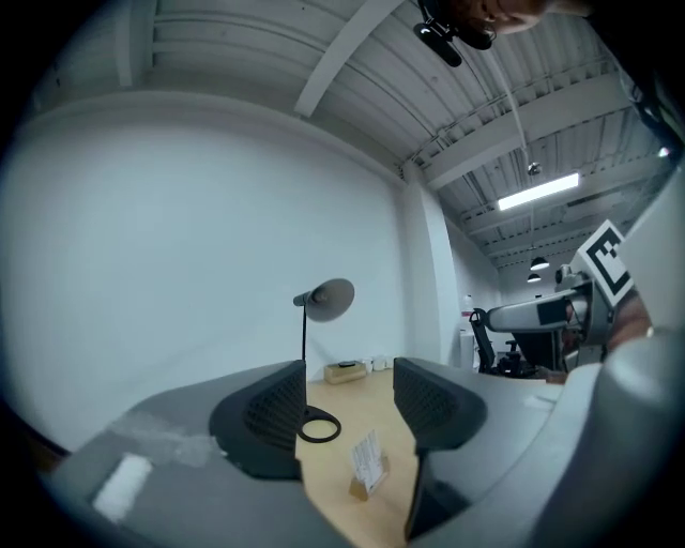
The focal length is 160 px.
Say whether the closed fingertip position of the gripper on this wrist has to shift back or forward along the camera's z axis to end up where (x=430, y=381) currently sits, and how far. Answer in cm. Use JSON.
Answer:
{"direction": "back", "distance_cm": 5.1}

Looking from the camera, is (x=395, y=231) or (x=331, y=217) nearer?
(x=331, y=217)

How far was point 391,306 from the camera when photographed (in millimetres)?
1272

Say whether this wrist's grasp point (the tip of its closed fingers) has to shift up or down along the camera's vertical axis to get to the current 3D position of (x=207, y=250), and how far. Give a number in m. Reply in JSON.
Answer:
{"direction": "up", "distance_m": 0.187}

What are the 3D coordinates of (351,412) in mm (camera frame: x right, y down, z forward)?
(21, 511, 508)

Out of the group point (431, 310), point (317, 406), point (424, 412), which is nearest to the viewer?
point (424, 412)

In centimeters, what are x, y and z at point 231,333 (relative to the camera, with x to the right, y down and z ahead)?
(-55.4, 27.1, 66.9)

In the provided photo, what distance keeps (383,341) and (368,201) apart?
1.176 metres

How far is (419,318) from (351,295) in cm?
115.7

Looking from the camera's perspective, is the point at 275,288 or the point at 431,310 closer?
the point at 275,288

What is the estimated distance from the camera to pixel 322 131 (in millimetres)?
1070

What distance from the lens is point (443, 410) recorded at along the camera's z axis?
0.048 m

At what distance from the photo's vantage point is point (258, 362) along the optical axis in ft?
2.329

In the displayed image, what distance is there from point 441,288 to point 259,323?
1.430 m

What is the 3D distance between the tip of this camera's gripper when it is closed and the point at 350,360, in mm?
1008

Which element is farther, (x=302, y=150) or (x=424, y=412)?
(x=302, y=150)

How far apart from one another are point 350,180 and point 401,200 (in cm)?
69.3

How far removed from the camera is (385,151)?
153.0 cm

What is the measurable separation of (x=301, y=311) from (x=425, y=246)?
47.90 inches

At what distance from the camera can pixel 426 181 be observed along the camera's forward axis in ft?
5.430

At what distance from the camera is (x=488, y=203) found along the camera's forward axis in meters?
2.082

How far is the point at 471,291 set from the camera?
240.9 centimetres

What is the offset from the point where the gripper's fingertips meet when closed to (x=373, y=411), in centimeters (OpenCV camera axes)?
(9.5, 45.8, 40.1)

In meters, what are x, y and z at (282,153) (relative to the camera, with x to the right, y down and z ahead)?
(-0.462, -0.898, 0.958)

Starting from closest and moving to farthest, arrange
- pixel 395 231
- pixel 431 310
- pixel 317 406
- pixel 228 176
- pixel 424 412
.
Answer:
1. pixel 424 412
2. pixel 317 406
3. pixel 228 176
4. pixel 431 310
5. pixel 395 231

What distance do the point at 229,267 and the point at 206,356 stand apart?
456 millimetres

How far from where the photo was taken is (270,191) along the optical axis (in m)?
0.883
